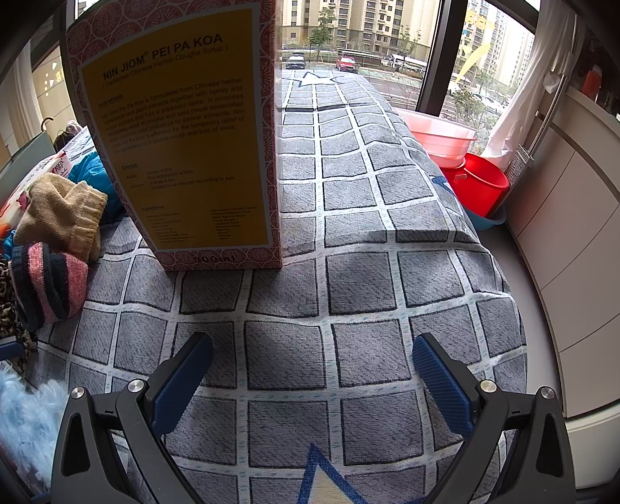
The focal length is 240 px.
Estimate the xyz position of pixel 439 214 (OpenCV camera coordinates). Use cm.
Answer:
(8.1, -2.4, 13.5)

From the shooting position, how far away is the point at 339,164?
0.186m

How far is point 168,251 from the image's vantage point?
106 millimetres

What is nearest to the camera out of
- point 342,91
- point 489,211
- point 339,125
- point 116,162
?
point 116,162

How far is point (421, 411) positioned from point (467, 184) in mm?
995

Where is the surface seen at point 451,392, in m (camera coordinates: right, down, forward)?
(0.049, 0.048, 0.064)

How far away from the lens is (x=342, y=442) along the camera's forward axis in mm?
72

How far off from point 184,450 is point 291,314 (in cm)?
8.6

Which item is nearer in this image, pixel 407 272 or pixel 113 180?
pixel 113 180

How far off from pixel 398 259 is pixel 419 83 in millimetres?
1064

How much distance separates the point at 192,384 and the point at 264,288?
0.060m

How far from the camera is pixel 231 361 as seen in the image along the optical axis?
97 millimetres

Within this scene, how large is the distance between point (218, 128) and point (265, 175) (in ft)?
0.077

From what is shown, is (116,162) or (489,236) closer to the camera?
(116,162)

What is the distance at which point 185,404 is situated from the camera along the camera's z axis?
72mm

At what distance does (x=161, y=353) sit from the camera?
0.316 feet

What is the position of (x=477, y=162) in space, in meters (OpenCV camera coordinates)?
(0.779, -0.432, 0.887)

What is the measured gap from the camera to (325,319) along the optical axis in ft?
0.357

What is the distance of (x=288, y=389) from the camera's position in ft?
0.289

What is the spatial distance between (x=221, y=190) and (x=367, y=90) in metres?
0.348

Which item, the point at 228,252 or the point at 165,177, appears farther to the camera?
the point at 228,252

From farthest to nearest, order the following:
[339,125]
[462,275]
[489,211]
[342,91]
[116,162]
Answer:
[489,211] → [342,91] → [339,125] → [462,275] → [116,162]

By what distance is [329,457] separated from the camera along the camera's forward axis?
0.228 ft
